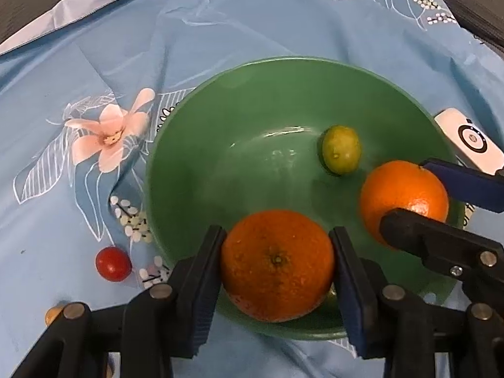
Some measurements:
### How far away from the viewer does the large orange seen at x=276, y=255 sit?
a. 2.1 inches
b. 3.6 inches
b

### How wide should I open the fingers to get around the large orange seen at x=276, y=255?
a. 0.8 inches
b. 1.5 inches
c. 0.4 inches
b

